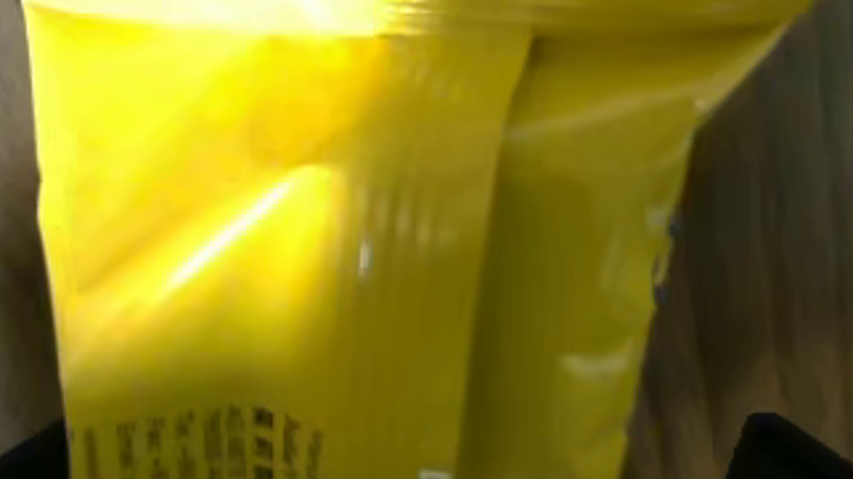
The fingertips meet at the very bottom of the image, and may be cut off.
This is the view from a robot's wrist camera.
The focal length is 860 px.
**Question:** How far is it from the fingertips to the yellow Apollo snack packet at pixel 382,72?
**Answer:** It's 2.0 inches.

